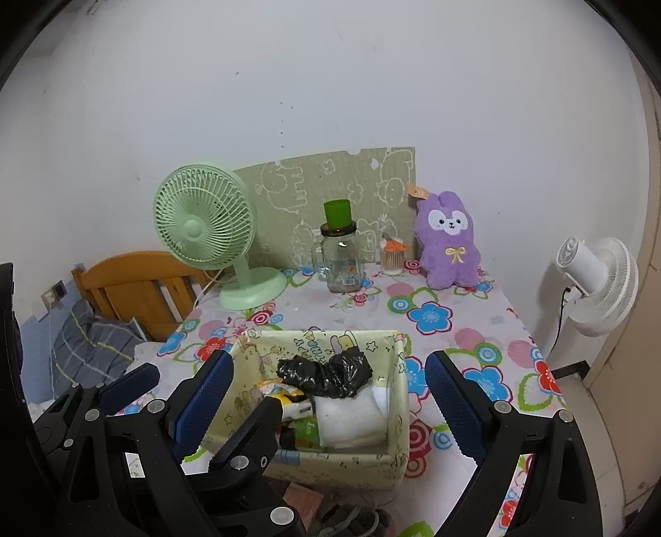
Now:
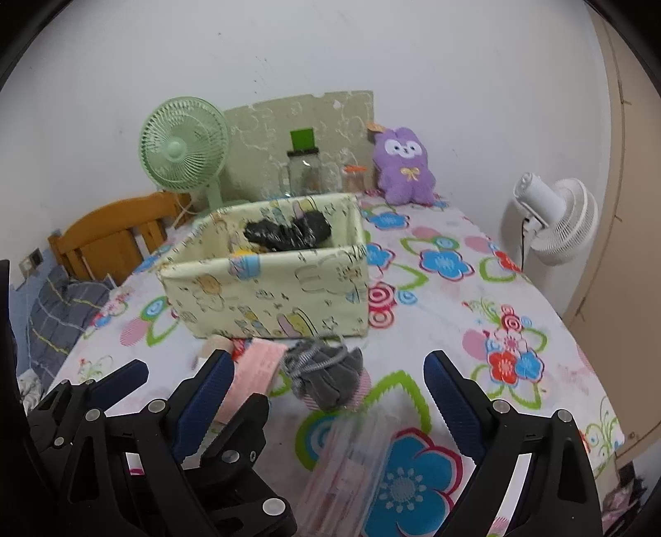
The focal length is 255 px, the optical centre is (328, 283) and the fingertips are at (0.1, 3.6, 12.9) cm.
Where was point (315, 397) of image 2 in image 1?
out of view
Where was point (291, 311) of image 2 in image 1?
[328, 479]
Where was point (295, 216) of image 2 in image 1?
[332, 350]
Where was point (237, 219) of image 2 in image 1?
[268, 345]
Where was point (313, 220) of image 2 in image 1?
[353, 364]
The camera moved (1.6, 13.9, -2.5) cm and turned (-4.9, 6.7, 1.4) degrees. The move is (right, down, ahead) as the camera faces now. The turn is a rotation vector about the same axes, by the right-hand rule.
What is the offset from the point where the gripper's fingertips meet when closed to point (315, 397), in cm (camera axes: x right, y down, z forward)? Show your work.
In image 1: out of view, so can't triangulate
Depth by eye ~ 17.4 cm
Right of the camera ~ -1.0 cm
Down from the camera ~ 8.4 cm
Offset = (right, down, depth) - fingertips = (-1.0, 8.4, 17.4) - (0.1, 3.6, 12.9) = (-1.1, 4.8, 4.5) cm
Between the fingers? no
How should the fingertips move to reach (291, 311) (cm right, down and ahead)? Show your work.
In image 1: (328, 479)
Lens distortion: too large to triangulate
Depth by eye ~ 22.2 cm
Right of the camera = (x - centre x) * depth / focal length = (291 - 328) * 22.2 / 255 = -3.2 cm
Down from the camera = (y - centre y) * depth / focal length = (311 - 283) * 22.2 / 255 = 2.4 cm
Offset = (right, down, depth) - fingertips = (-3.2, 2.4, 22.2) - (0.1, 3.6, 12.9) = (-3.3, -1.2, 9.3) cm
Between the fingers? no
